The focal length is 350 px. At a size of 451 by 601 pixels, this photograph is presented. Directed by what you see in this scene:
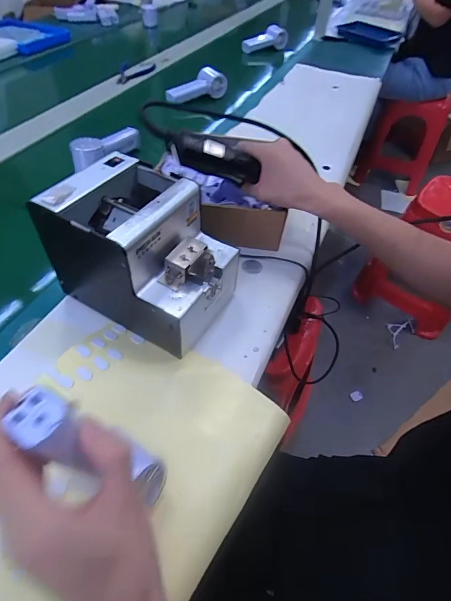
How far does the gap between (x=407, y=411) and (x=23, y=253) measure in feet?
4.050

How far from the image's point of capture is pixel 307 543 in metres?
0.385

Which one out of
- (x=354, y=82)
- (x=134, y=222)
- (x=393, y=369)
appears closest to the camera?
(x=134, y=222)

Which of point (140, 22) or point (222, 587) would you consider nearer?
point (222, 587)

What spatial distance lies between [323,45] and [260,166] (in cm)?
110.4

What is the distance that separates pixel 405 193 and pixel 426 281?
6.796 ft

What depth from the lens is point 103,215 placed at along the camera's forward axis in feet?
1.304

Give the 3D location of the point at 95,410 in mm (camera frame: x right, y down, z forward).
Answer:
(-128, 108, 347)

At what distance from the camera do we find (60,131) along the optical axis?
831mm

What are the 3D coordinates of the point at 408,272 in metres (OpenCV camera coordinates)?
(0.227, -0.035, 0.438)

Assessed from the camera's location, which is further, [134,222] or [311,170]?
[311,170]

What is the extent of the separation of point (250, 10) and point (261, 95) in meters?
0.971

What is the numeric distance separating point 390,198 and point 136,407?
2.232 metres

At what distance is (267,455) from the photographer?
13.74 inches

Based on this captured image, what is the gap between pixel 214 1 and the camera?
6.625ft

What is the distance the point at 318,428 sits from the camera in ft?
3.901

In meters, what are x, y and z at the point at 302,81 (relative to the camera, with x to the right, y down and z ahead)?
(0.239, -0.679, 1.092)

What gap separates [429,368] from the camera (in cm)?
130.7

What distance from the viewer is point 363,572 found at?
35.5 centimetres

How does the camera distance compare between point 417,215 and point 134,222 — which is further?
point 417,215

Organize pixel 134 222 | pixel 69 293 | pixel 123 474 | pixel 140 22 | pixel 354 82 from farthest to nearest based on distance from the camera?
pixel 140 22 > pixel 354 82 > pixel 69 293 > pixel 134 222 > pixel 123 474

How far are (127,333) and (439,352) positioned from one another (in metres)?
1.318

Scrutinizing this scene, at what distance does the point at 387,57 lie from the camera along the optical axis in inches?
48.86
